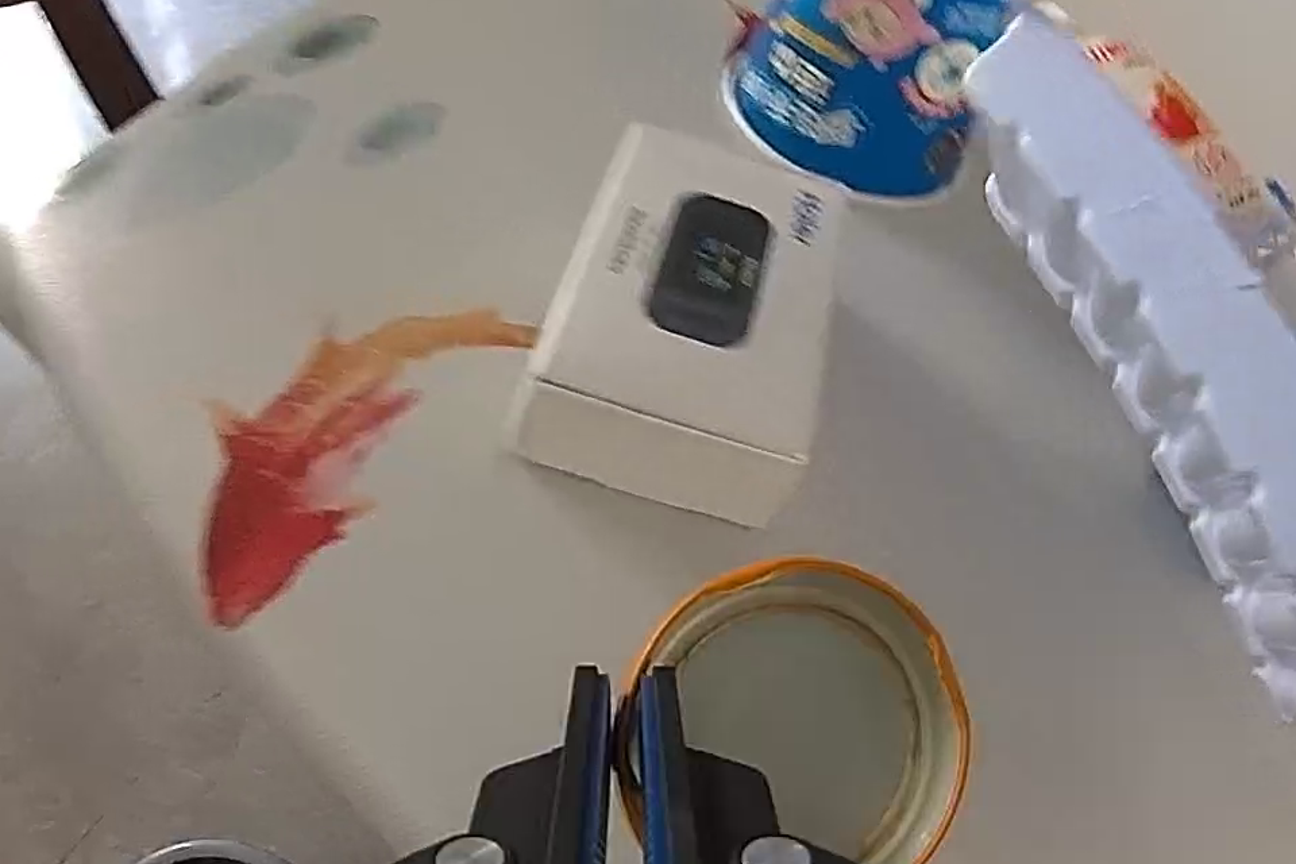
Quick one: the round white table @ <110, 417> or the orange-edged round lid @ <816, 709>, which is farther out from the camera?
The round white table
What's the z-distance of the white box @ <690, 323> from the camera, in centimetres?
19.0 cm
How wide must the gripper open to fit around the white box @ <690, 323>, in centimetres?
6.4 cm
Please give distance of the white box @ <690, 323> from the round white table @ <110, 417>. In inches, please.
6.3 in
